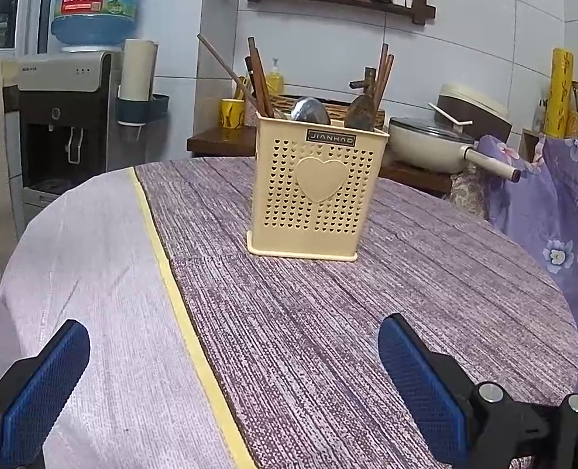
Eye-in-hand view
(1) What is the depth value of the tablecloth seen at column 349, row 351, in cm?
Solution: 27.9 cm
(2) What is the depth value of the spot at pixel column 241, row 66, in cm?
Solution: 131.6 cm
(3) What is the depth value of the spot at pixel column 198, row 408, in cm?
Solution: 20.4 cm
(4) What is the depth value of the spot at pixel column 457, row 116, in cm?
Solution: 108.4 cm
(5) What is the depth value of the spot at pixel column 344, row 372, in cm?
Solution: 25.6 cm
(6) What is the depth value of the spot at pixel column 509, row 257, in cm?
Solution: 51.1 cm
